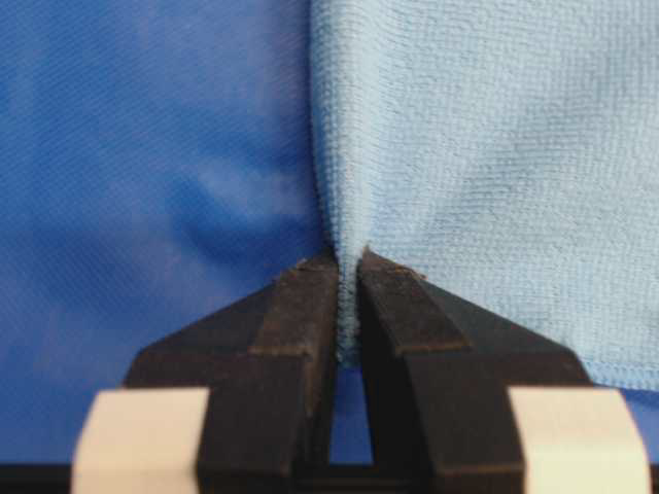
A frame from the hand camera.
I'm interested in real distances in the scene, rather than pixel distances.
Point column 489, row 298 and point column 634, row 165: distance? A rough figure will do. about 5 centimetres
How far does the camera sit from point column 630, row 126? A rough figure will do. about 17 centimetres
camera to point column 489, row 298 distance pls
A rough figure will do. about 17 centimetres
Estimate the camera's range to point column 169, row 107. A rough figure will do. about 15 centimetres
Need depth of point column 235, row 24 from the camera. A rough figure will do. about 15 centimetres
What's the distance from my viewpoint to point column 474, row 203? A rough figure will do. about 17 centimetres
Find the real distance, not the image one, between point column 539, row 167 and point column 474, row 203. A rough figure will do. about 2 centimetres
